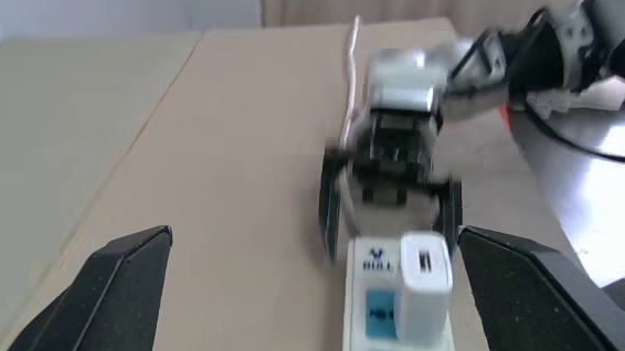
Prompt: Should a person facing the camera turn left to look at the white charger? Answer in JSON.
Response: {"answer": "yes"}

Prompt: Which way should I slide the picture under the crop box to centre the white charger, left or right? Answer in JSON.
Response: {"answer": "left"}

